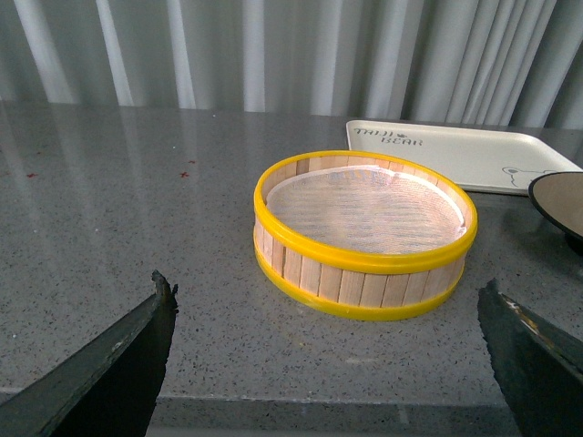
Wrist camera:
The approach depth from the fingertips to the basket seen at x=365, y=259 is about 6 in.
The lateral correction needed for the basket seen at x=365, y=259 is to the right.
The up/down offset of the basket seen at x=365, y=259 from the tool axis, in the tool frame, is 4 in down.
